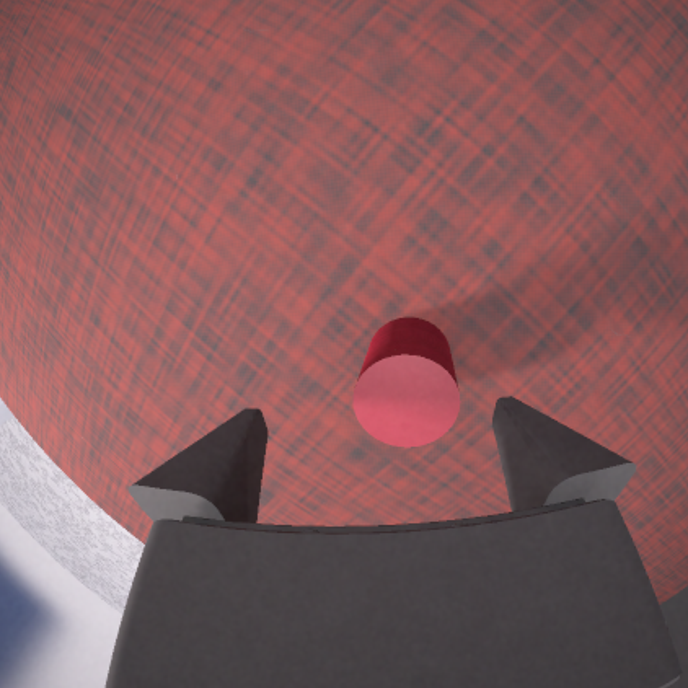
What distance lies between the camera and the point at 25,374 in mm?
260

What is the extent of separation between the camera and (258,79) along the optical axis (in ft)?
0.47

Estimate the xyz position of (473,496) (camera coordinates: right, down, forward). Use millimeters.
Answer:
(79, 96, 205)

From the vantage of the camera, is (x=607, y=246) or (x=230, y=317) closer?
(x=607, y=246)

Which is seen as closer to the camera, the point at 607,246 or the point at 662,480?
the point at 607,246

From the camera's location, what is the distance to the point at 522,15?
0.11 m

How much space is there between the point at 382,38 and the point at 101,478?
396mm

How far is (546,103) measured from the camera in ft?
0.40

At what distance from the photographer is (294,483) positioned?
0.23 meters

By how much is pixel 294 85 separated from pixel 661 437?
29.4 centimetres

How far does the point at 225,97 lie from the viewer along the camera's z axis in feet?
0.49

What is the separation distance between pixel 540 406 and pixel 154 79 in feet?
0.93

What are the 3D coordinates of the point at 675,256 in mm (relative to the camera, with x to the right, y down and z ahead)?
(172, -45, 131)

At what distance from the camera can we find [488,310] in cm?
16.4

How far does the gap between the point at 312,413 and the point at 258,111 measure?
161mm

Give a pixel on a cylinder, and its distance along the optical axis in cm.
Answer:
(408, 385), 13.4 cm

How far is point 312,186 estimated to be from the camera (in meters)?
0.16
